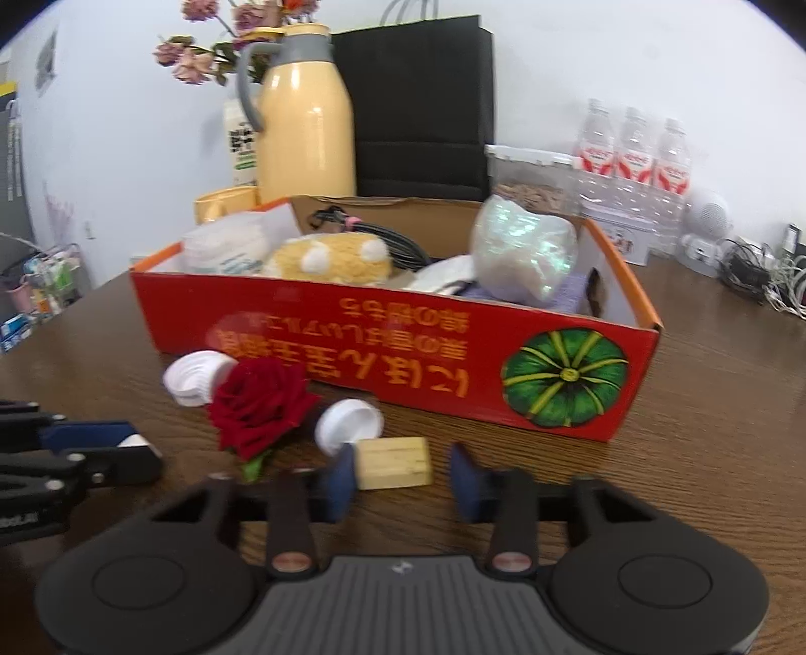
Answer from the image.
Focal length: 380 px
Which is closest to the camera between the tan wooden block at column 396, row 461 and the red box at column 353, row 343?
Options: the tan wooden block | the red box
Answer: the tan wooden block
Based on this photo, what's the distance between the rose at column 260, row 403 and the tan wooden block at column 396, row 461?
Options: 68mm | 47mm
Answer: 68mm
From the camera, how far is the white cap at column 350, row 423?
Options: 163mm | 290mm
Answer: 163mm
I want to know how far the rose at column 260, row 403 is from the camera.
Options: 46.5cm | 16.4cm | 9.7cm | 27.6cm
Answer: 16.4cm
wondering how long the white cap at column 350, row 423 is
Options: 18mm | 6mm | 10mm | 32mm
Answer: 32mm
